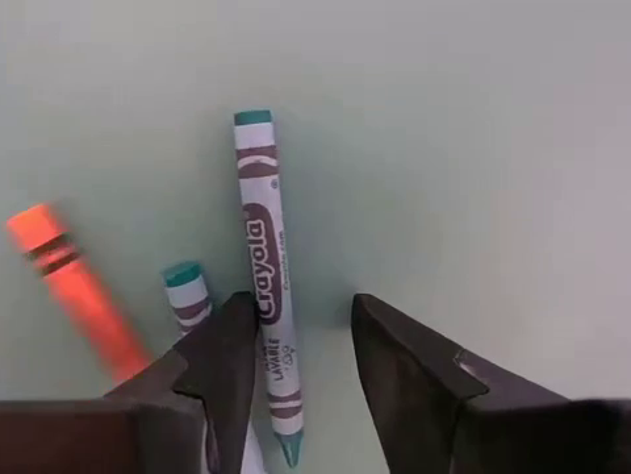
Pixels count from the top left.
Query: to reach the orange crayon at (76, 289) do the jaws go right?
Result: No.
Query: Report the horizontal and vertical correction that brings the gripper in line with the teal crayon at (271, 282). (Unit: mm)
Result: Left: 8 mm, then up: 15 mm.
